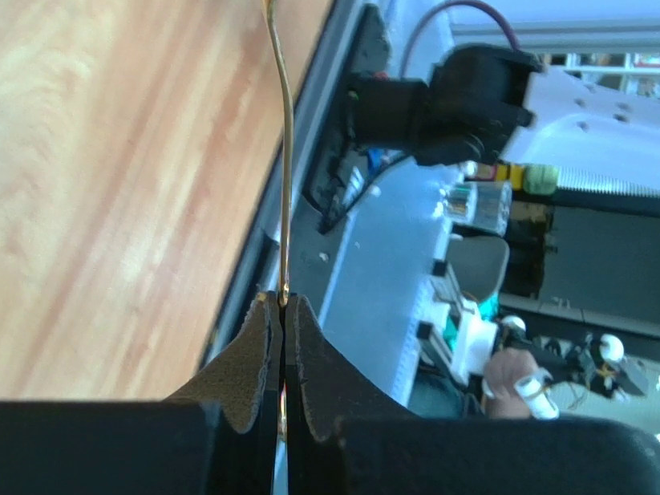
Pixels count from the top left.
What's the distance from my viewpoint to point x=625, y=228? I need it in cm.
397.5
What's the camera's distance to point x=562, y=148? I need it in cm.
39.3
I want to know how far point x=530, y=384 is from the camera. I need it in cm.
109.7
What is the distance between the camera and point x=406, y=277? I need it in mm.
765
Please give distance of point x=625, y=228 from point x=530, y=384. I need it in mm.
3393
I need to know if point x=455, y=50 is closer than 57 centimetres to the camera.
yes
